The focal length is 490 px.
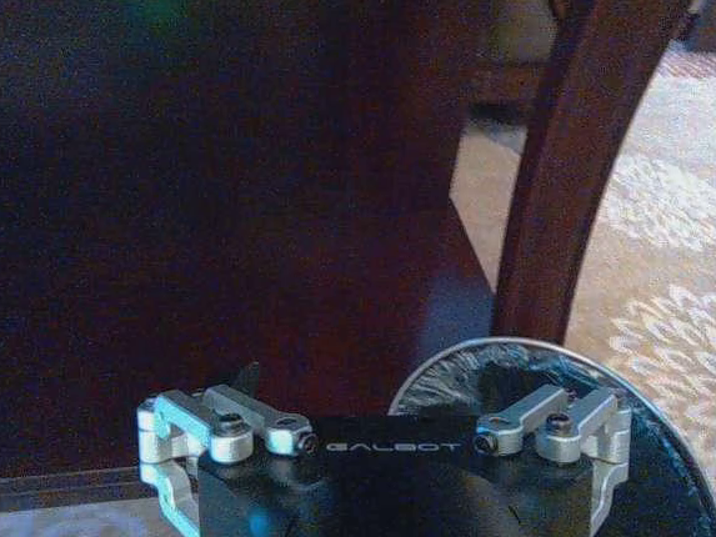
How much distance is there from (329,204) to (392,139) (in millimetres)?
154

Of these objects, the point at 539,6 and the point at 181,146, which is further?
the point at 539,6

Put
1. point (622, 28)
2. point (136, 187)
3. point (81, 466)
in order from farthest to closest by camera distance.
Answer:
point (136, 187) > point (81, 466) > point (622, 28)

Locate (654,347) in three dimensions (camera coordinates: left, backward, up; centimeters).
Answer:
(-48.8, -80.4, -13.0)

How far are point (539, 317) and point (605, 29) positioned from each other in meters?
0.277

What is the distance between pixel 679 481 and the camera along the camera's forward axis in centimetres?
36.2

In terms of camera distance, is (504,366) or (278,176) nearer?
(504,366)

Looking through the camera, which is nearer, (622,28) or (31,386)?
(622,28)

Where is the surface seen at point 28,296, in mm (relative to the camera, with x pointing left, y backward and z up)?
(489, -714, -42)

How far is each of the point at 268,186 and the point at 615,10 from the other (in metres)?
0.575

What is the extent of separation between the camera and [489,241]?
94.3 cm

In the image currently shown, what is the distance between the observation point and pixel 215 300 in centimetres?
72.2

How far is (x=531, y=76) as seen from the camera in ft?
3.644

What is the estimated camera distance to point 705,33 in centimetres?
175.2

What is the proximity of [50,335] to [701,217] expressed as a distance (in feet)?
4.144

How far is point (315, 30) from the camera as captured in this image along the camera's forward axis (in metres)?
0.667

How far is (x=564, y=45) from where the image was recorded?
0.353m

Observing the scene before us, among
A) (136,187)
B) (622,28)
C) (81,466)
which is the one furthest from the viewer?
(136,187)

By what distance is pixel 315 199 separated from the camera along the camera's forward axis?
0.824 metres

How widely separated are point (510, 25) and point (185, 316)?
0.897 meters

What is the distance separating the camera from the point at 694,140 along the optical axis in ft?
4.339

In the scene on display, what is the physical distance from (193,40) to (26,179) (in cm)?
33.4

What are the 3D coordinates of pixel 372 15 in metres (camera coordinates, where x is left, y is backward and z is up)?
(-0.021, -0.668, 0.351)
